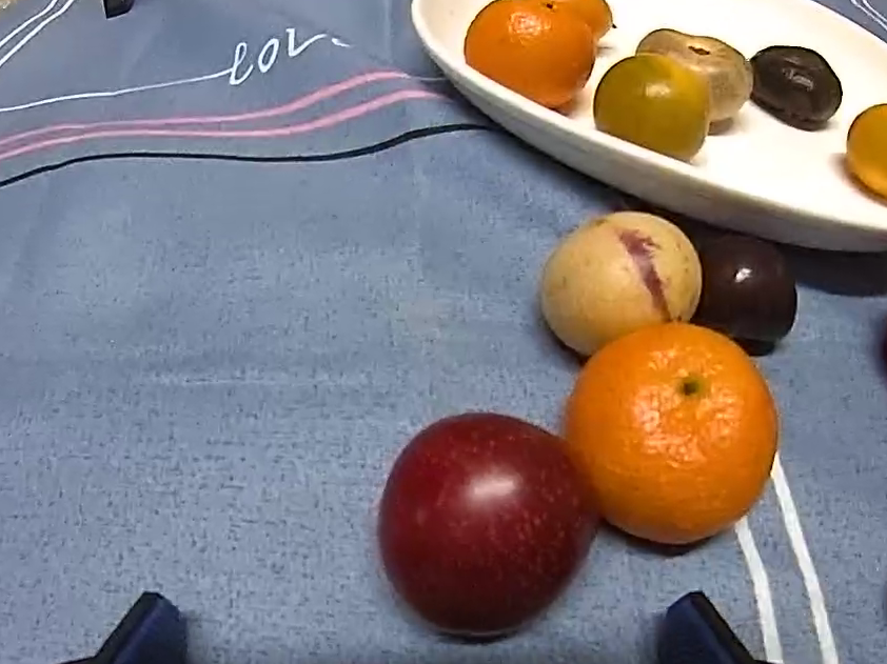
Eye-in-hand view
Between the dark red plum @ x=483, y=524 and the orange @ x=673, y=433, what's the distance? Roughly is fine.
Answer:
4 cm
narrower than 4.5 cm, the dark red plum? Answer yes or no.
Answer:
yes
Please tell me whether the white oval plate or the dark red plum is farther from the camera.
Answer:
the white oval plate
